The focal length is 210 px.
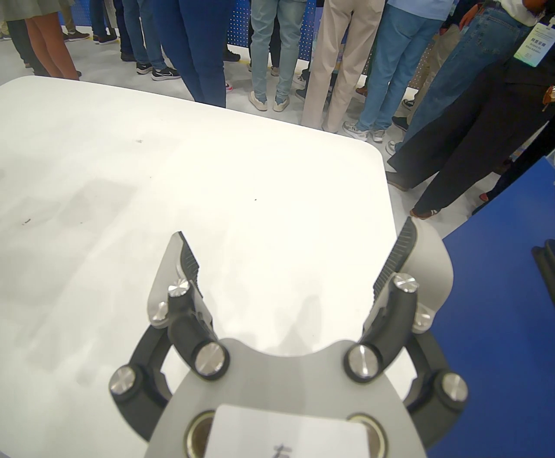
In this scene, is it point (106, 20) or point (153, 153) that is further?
point (106, 20)

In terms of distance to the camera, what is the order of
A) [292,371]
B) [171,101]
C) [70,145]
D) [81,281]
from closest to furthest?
[292,371]
[81,281]
[70,145]
[171,101]

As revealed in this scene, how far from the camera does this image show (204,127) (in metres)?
0.43

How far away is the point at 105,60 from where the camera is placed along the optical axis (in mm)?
2094

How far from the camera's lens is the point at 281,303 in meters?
0.24

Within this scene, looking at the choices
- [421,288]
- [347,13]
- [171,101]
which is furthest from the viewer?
[347,13]

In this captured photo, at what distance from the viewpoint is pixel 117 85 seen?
1776mm

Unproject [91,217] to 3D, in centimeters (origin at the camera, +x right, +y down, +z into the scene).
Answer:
(-26.8, 0.1, 26.1)

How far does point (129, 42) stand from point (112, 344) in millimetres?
3060

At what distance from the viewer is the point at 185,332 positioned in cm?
6.7

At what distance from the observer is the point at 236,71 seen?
231.5 cm

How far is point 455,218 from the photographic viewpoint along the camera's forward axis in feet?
4.50

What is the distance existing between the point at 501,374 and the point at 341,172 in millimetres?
362

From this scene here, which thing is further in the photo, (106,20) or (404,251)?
(106,20)

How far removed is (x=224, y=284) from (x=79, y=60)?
11.154 feet

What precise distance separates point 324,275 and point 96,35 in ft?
12.60

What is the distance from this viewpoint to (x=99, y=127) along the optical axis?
37.6 centimetres

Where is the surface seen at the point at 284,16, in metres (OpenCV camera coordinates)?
(-0.031, -1.335, 1.336)

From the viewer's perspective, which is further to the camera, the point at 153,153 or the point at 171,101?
the point at 171,101

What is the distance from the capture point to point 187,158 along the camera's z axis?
14.28 inches

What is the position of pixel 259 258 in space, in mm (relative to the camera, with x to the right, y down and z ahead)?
(-36, 53, 268)

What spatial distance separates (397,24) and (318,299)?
1.47m

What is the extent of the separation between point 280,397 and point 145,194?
33.8cm
